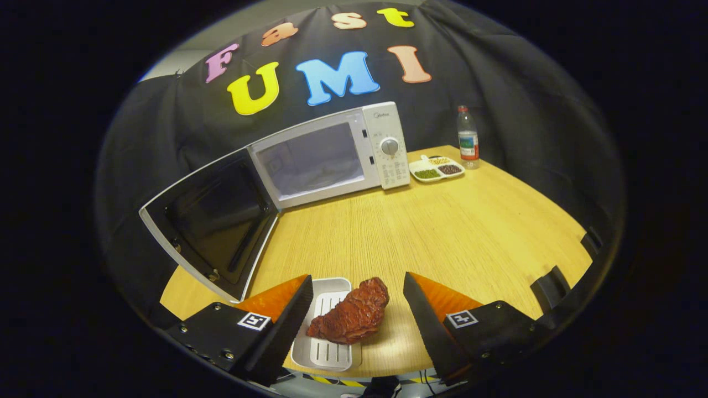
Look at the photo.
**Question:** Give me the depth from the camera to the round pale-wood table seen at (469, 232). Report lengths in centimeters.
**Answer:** Maybe 26.6cm.

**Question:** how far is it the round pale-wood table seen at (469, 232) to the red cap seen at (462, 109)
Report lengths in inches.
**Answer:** Around 14.8in, point to point.

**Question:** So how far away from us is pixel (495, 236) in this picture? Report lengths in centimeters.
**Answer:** Somewhere near 23.7cm.

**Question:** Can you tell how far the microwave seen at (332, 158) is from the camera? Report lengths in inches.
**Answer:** It's roughly 18.2in from the lens.

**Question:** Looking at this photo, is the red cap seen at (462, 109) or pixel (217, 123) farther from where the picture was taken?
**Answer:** That's pixel (217, 123).

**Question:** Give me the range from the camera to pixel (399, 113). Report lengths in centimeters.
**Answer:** It's roughly 71.7cm from the lens.

